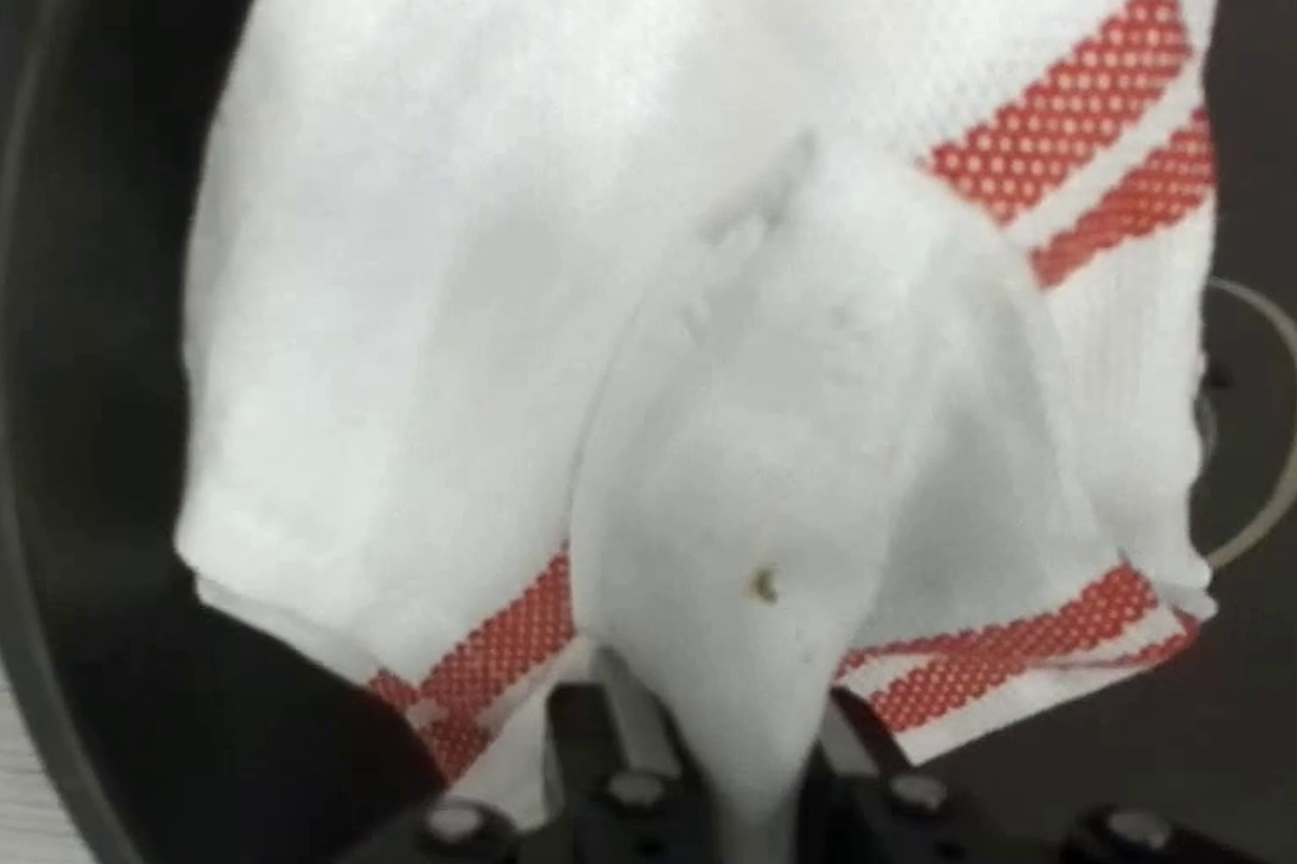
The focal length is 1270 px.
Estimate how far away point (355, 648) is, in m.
0.175
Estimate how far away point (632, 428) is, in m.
0.149
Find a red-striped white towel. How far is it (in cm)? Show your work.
Pixel: (696, 279)
Opposite edges: (194, 394), (1192, 394)
Size in pixels = 1192 - 194 = 998 px
Real size: about 12.2 cm
Depth = focal length * real size / size in pixels = 1270 * 12.2 / 998 = 15.5 cm
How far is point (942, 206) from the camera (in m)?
0.137
